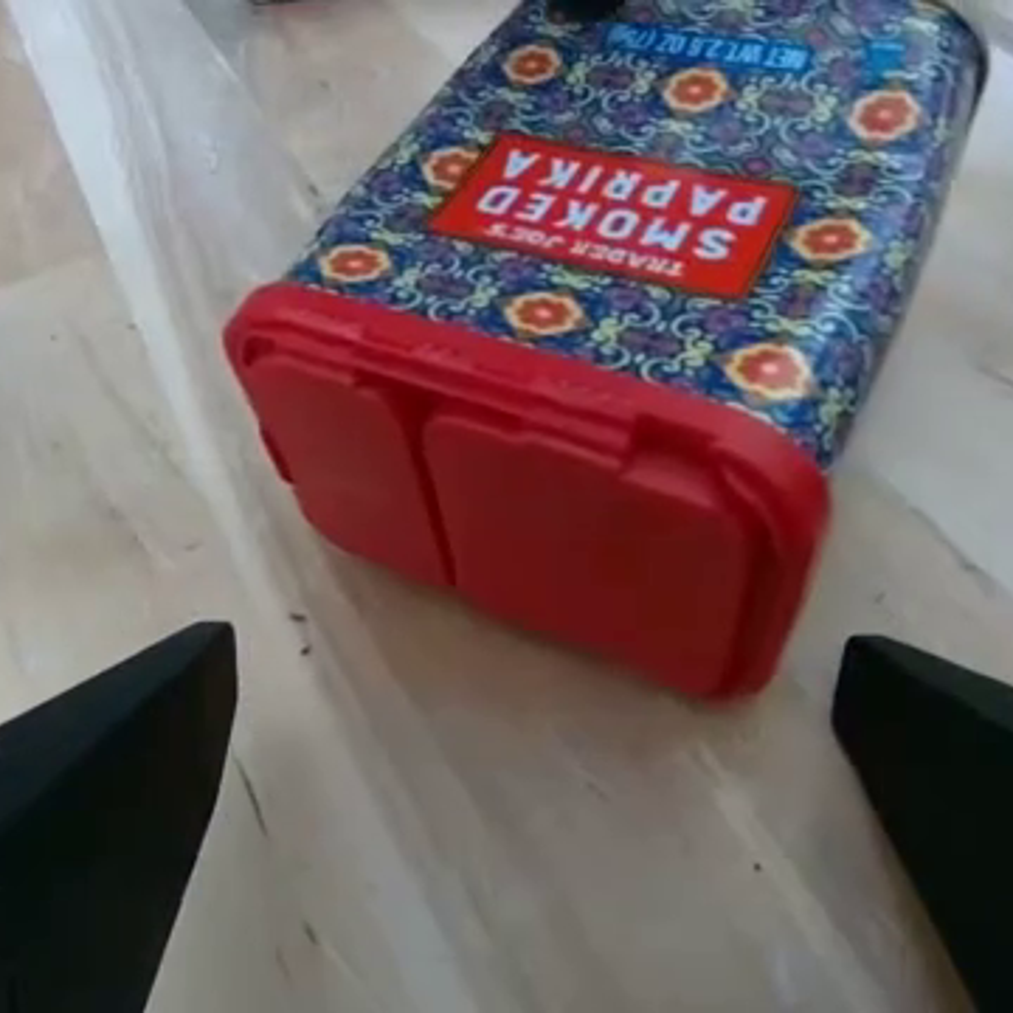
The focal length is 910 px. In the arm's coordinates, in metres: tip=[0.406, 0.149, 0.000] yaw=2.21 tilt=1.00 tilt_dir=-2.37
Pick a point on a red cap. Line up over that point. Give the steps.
Red cap: at (527, 507)
Going straight down, the gripper lands at: (558, 697)
Gap right in the picture ≈ 0.001 m
Gap up in the picture ≈ 0.007 m
Picture right, in the arm's axes = (cos(yaw), sin(yaw)) = (cos(2.21), sin(2.21)) = (-0.597, 0.803)
Picture up, in the arm's axes = (-sin(yaw), cos(yaw)) = (-0.803, -0.597)
Move = gap right × picture right + gap up × picture up = 0.001 × (-0.597, 0.803) + 0.007 × (-0.803, -0.597) = (-0.006, -0.003) m
Goal = tip + move = (0.406, 0.149) + (-0.006, -0.003) = (0.400, 0.146) m
Length of the move = √((-0.006)² + (-0.003)²) = 0.007 m
Lined up before the move (within 0.02 m)? 0.007 < 0.02, so yes
